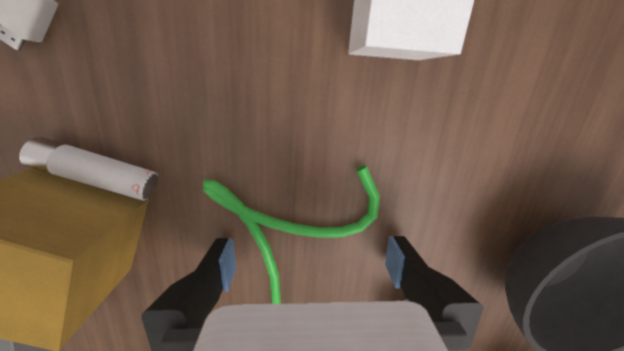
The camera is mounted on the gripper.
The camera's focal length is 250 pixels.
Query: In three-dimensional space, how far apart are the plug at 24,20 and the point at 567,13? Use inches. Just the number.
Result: 8.6
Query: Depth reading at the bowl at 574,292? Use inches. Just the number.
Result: 6.2
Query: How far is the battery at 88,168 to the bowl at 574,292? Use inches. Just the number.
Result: 10.8
